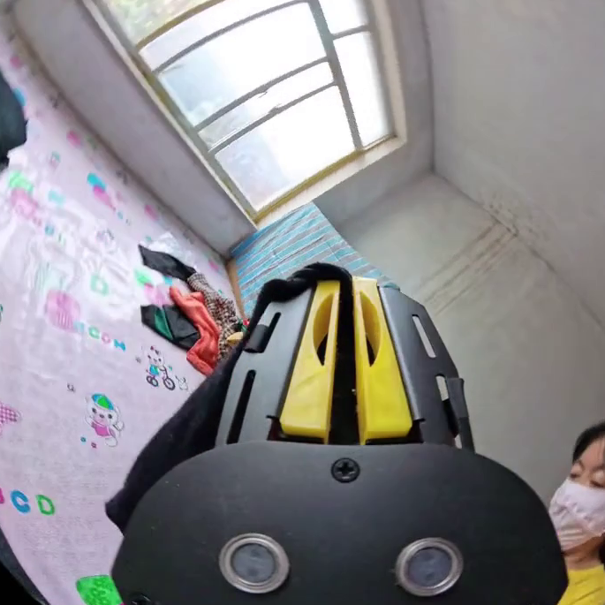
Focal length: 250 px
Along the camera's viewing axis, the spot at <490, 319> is 1.53 m out.
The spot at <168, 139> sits 1.27 m from the camera.
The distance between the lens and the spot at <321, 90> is 1.51 m.
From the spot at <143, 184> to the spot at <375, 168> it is 1.96 m.
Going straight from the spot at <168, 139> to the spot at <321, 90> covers 1.21 m.
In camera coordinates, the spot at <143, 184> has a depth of 1.41 m.
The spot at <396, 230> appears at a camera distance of 2.17 m.
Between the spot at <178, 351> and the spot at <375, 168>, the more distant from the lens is the spot at <375, 168>.
